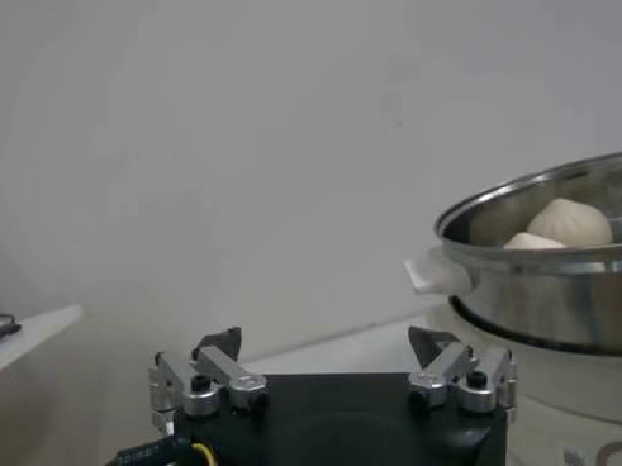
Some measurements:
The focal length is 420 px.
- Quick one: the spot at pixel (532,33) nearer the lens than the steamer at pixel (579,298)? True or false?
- false
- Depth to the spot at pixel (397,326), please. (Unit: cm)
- 70.6 centimeters
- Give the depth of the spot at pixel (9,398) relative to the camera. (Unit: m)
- 0.773 meters
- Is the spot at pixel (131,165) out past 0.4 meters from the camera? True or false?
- true
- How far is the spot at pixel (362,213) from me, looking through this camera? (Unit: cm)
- 70.1 centimeters
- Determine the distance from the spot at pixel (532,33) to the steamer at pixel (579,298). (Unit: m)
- 0.548 meters
